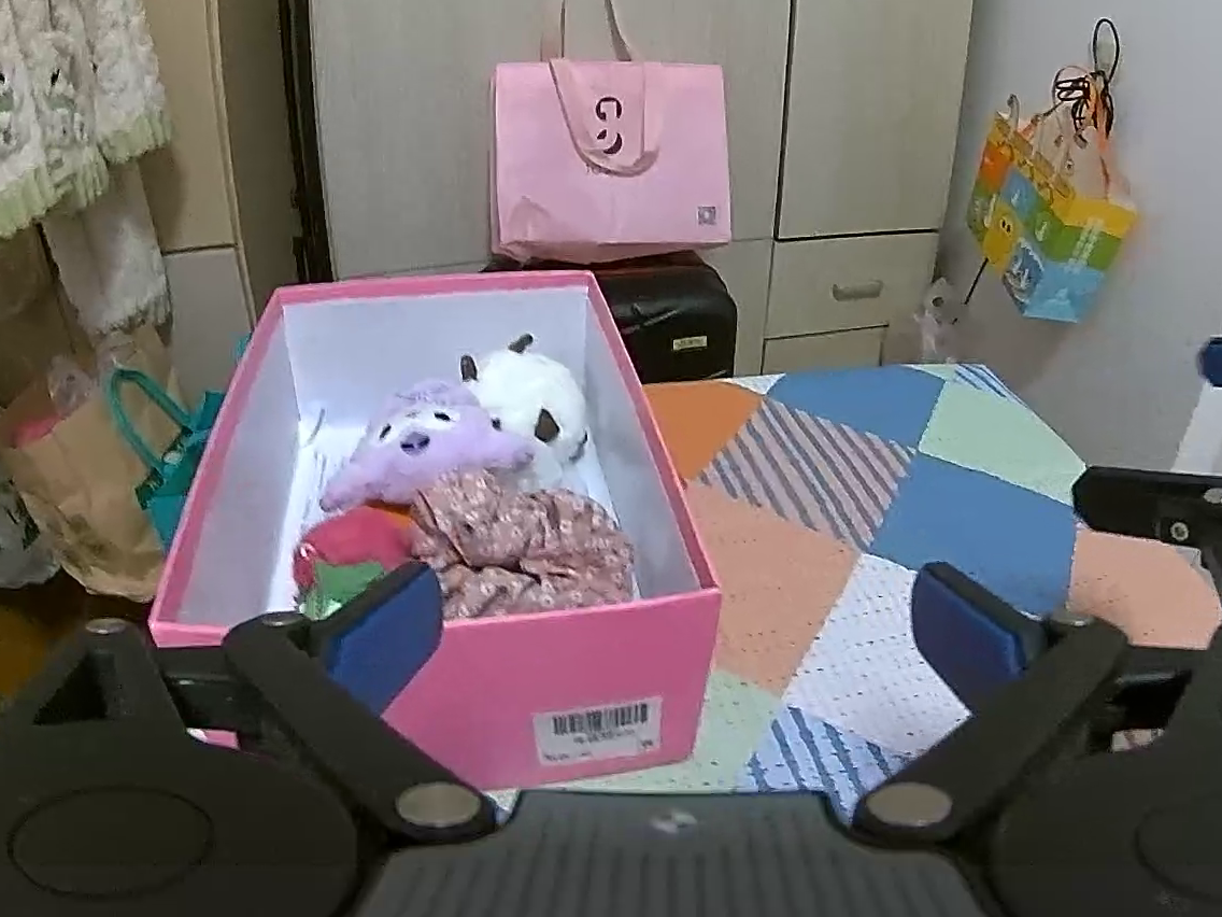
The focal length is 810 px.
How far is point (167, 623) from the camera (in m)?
0.224
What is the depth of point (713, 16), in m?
1.068
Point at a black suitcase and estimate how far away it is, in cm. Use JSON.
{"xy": [673, 310], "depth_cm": 103.4}
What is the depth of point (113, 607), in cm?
109.8
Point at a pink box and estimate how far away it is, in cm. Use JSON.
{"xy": [334, 349], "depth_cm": 47.4}
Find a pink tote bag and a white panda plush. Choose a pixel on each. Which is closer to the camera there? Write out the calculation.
Pink tote bag: pixel (608, 154), depth ≈ 101.2 cm
White panda plush: pixel (530, 393), depth ≈ 45.3 cm
Comparison: 45.3 < 101.2
Answer: white panda plush
